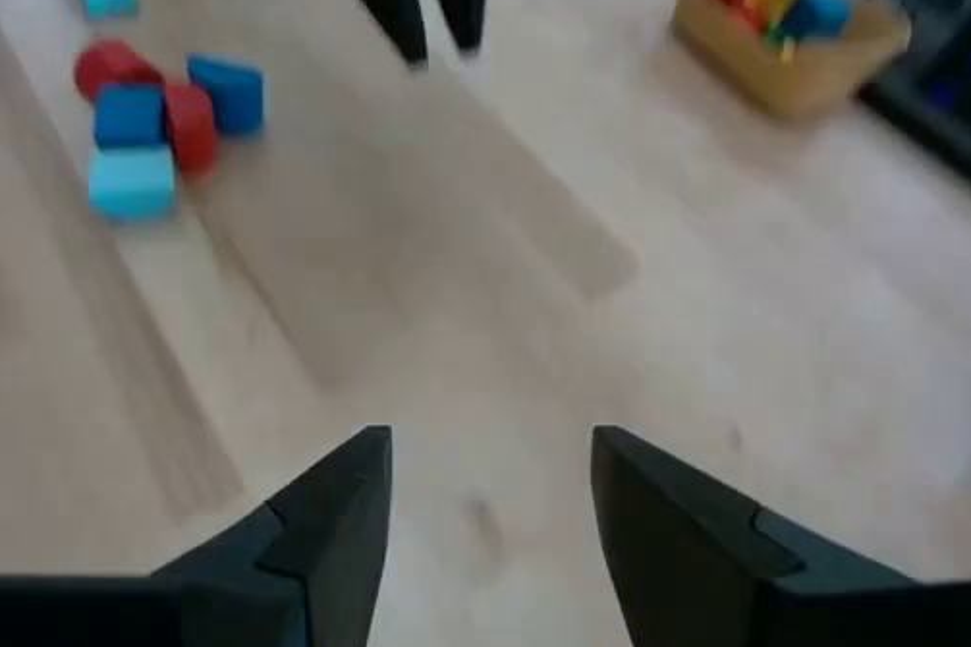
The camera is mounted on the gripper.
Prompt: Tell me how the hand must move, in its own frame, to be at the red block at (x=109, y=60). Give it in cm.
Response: 17.9 cm left, 7.8 cm up and 25.9 cm forward.

